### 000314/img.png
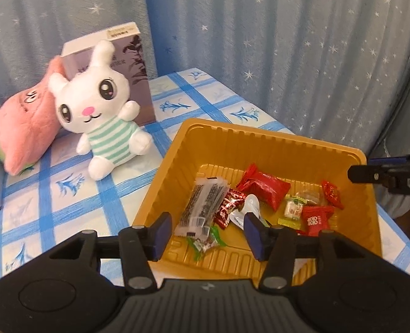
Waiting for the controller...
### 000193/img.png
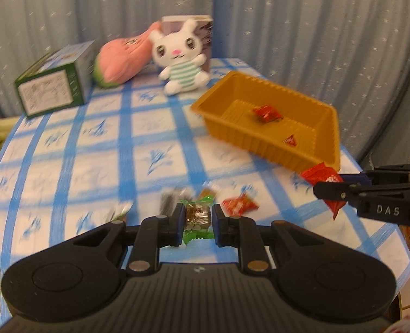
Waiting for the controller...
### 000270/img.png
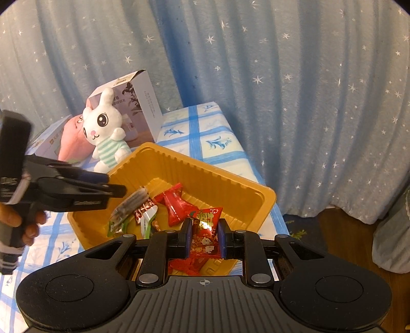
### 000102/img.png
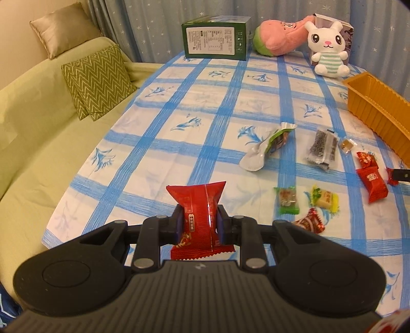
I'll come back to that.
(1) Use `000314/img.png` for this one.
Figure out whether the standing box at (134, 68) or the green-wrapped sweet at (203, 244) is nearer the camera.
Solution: In the comparison between the green-wrapped sweet at (203, 244) and the standing box at (134, 68), the closer to the camera is the green-wrapped sweet.
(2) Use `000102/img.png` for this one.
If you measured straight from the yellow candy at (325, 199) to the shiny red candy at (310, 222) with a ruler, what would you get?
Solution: The segment joining the yellow candy at (325, 199) and the shiny red candy at (310, 222) has a length of 0.044 metres.
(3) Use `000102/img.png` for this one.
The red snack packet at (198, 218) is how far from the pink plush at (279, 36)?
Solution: Straight-line distance, the pink plush at (279, 36) to the red snack packet at (198, 218): 0.614 metres.
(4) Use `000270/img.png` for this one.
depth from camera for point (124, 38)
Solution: The camera sees point (124, 38) at a depth of 0.439 metres.
